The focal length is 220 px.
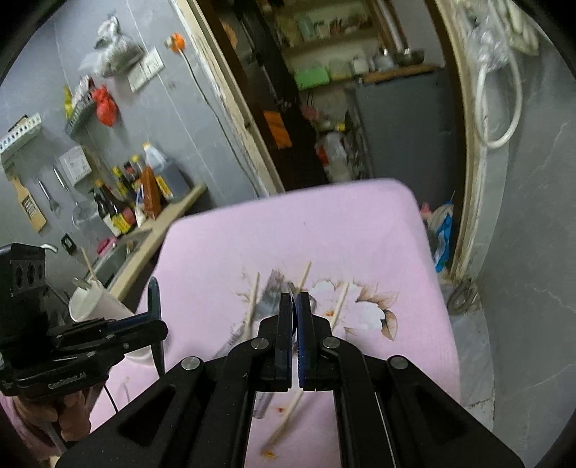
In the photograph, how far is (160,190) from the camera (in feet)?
2.30

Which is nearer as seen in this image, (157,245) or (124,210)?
(157,245)

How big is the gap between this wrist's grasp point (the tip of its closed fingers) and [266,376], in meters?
0.07

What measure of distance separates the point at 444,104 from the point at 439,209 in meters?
0.54

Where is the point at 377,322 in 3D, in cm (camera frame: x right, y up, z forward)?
(8.6, -7.8, 19.4)

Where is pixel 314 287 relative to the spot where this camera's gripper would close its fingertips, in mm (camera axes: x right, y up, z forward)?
(28, -16, 132)

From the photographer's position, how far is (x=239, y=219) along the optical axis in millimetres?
408

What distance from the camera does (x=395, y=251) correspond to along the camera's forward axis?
0.24 meters

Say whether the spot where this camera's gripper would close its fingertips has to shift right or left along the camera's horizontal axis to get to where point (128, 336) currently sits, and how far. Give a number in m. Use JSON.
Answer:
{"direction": "left", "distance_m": 0.120}

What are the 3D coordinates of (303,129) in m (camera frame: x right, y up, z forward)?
(0.092, 0.730, 1.293)

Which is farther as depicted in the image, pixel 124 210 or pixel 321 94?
pixel 321 94

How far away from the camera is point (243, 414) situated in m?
0.05

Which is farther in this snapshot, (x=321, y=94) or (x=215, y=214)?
(x=321, y=94)

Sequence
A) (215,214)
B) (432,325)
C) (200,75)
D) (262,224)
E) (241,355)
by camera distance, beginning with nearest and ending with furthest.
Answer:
1. (241,355)
2. (432,325)
3. (262,224)
4. (215,214)
5. (200,75)

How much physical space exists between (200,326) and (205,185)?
62.2cm

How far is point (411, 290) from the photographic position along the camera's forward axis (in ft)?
0.66

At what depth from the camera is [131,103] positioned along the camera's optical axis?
544 millimetres

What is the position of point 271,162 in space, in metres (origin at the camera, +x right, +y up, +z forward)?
(-0.061, 0.271, 0.714)

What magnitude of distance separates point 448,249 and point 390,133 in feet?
2.00

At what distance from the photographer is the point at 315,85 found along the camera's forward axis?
135.1 centimetres

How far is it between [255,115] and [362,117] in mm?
462

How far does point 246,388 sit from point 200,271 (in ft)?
1.10

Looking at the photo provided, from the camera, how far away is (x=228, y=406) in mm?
47

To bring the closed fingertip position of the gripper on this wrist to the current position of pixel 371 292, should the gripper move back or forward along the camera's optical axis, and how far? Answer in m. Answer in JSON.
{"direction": "forward", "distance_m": 0.094}

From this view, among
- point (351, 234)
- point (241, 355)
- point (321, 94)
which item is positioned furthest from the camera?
point (321, 94)

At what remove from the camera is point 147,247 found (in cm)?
54.3

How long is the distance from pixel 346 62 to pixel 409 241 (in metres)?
1.78
